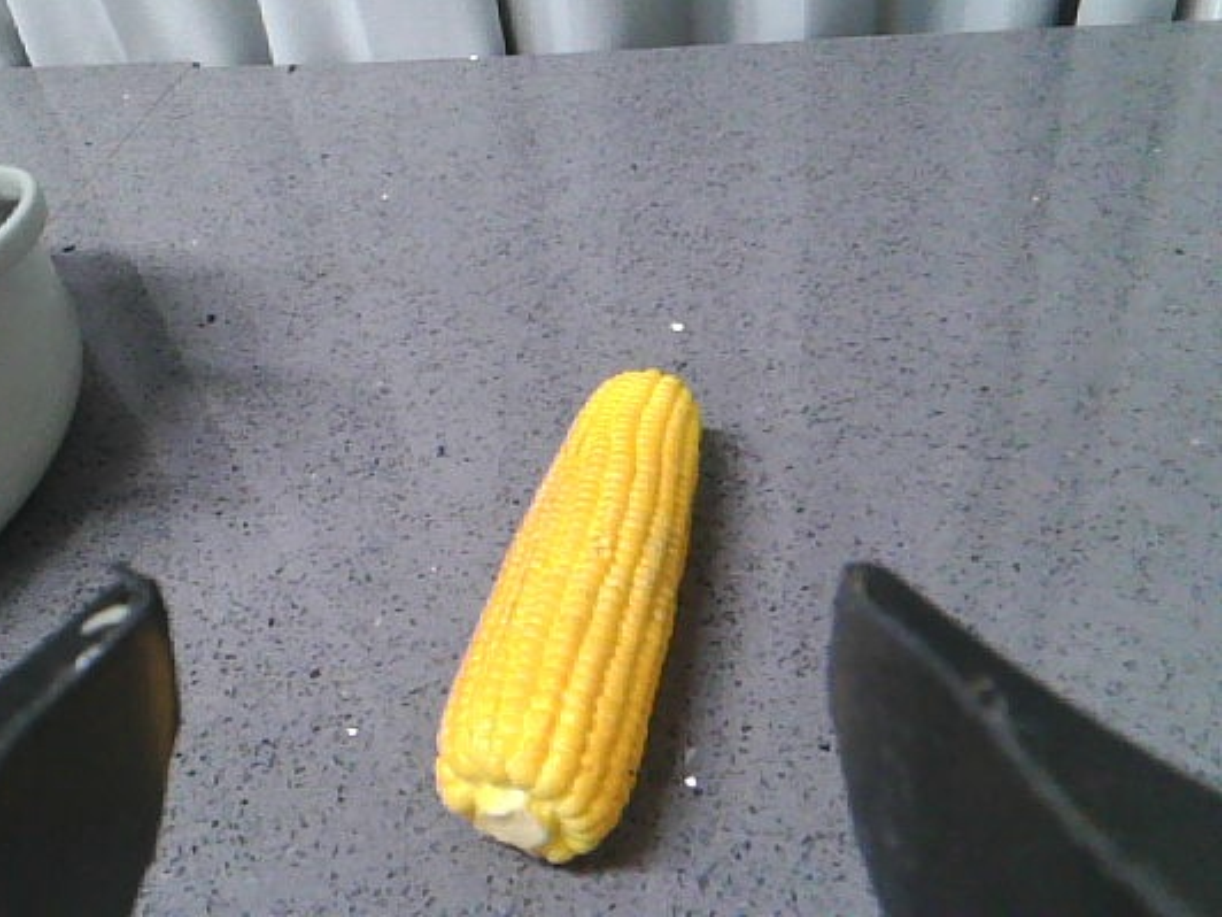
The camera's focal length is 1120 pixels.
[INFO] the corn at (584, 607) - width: 49 millimeters
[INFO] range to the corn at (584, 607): 289 millimeters
